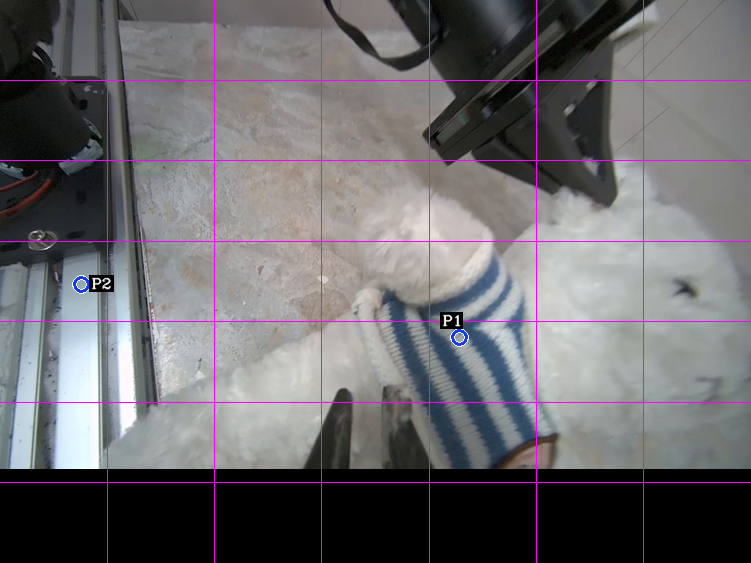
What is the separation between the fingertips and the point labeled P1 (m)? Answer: About 0.044 m.
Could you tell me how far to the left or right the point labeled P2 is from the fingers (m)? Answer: 0.204 m left.
